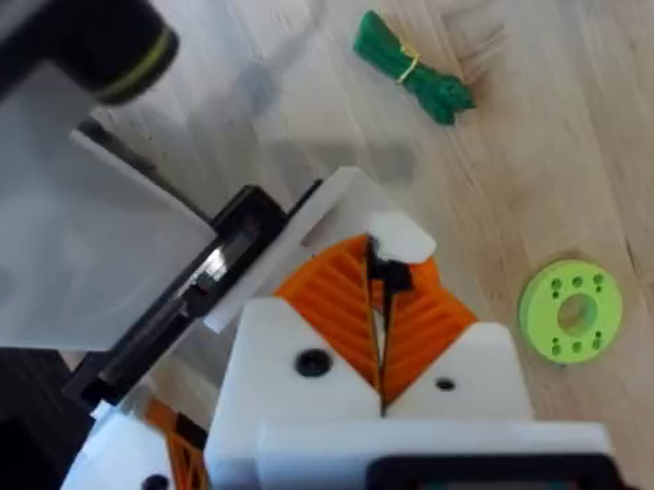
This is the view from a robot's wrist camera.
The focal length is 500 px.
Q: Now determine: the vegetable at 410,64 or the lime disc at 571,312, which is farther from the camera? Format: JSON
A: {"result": "lime disc"}
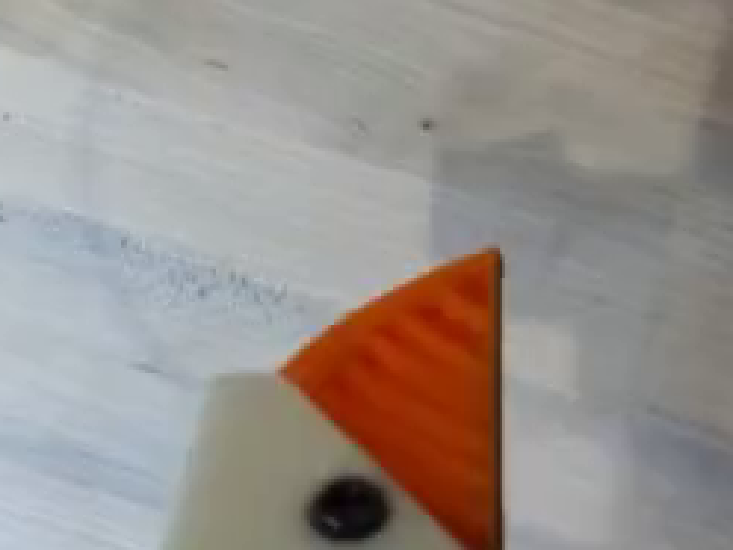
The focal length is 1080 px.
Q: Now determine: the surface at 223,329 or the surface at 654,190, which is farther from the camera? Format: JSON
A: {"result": "surface at 223,329"}
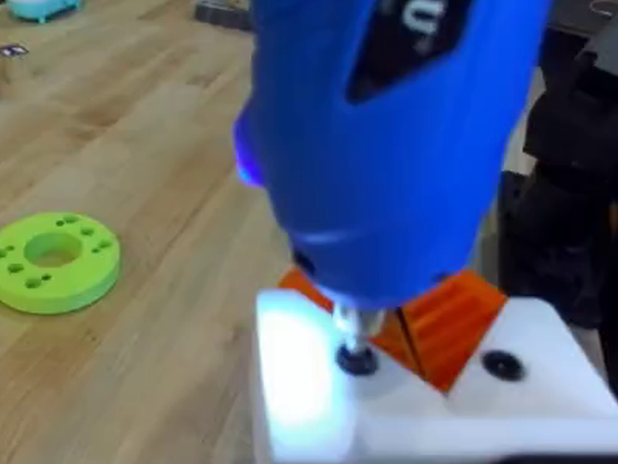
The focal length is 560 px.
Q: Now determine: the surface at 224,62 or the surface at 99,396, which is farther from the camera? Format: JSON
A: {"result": "surface at 224,62"}
